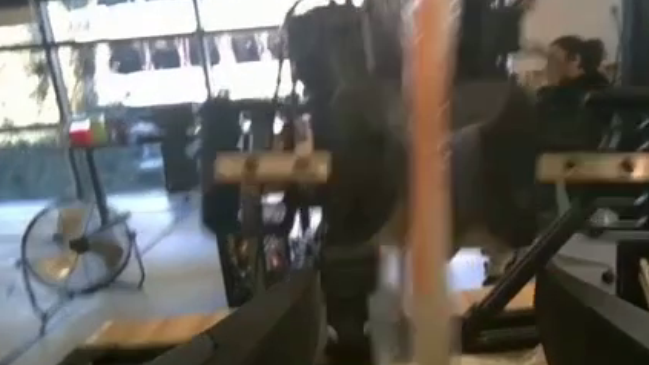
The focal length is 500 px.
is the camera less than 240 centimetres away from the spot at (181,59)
no
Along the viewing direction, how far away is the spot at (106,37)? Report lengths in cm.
449.1 centimetres
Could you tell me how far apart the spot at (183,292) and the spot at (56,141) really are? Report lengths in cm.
232.9 centimetres
